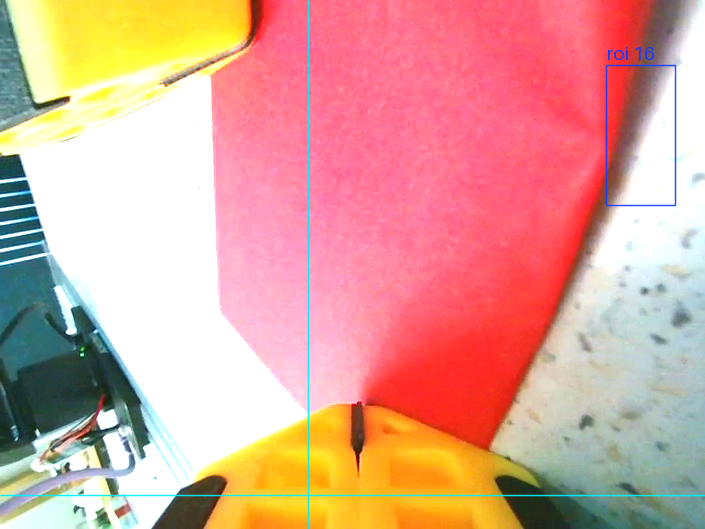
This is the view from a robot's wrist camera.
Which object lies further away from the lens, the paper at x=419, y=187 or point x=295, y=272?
point x=295, y=272
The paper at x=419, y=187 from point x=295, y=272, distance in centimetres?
4.3 cm
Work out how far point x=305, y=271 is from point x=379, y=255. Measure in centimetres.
2.5 cm
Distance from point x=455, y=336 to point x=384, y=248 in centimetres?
1.9 cm
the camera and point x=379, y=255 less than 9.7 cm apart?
yes
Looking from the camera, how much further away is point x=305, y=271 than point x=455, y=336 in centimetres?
2.8 cm
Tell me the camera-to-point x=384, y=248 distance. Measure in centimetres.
7.5 cm
